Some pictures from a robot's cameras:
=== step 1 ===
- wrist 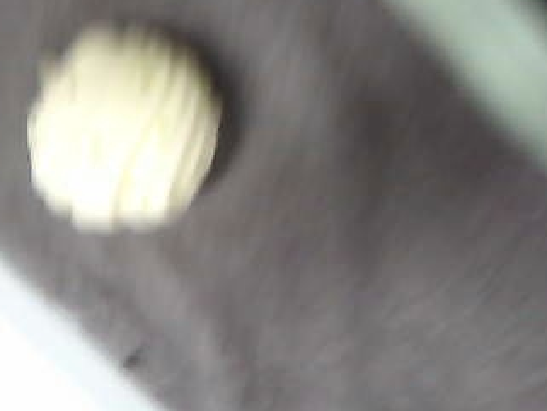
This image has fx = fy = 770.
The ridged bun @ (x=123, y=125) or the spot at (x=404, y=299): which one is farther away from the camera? Of the ridged bun @ (x=123, y=125) and the spot at (x=404, y=299), the more remote from the camera is the spot at (x=404, y=299).
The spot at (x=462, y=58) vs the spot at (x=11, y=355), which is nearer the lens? The nearer to the camera, of the spot at (x=462, y=58) and the spot at (x=11, y=355), is the spot at (x=462, y=58).
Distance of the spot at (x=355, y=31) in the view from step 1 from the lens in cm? The range from the camera to the spot at (x=355, y=31) in the view from step 1 is 23.6 centimeters.
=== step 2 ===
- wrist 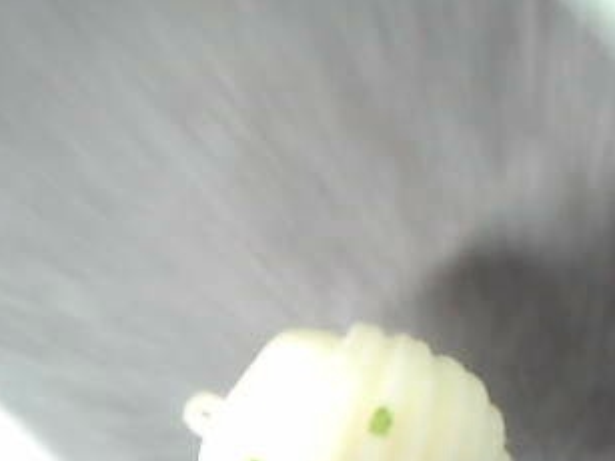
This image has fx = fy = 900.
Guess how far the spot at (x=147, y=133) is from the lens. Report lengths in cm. The camera sees the spot at (x=147, y=133) at a depth of 19.1 centimeters.
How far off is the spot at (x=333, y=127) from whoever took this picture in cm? Measured from the camera, the spot at (x=333, y=127) is 18.0 centimeters away.
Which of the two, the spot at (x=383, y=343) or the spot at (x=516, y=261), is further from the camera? Of the two, the spot at (x=383, y=343) and the spot at (x=516, y=261), the farther is the spot at (x=516, y=261).
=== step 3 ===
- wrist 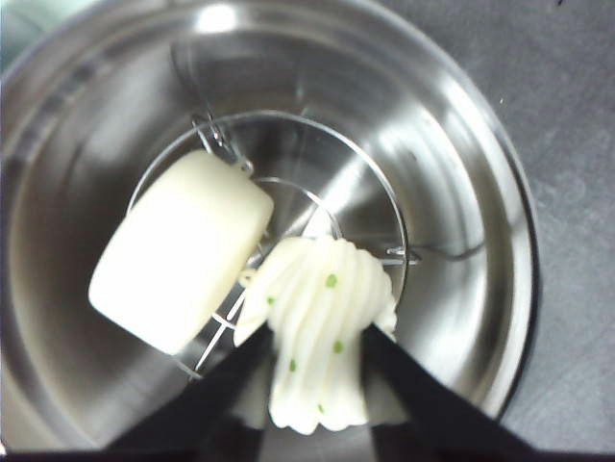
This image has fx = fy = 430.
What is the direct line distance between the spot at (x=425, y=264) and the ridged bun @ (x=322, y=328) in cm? The direct distance between the spot at (x=425, y=264) and the ridged bun @ (x=322, y=328) works out to 10.4 centimeters.
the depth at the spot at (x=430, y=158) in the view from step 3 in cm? Relative to the camera, the spot at (x=430, y=158) in the view from step 3 sits at a depth of 18.6 centimeters.
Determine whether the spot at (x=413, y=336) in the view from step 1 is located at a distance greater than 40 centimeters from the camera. no
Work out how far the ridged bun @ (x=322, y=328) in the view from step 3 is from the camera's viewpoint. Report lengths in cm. Judging by eye, the ridged bun @ (x=322, y=328) in the view from step 3 is 10.9 centimeters from the camera.
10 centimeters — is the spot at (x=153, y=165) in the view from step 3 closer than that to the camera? no
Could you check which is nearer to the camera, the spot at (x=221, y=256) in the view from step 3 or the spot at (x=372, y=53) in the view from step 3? In the depth comparison of the spot at (x=221, y=256) in the view from step 3 and the spot at (x=372, y=53) in the view from step 3, the closer one is the spot at (x=221, y=256) in the view from step 3.
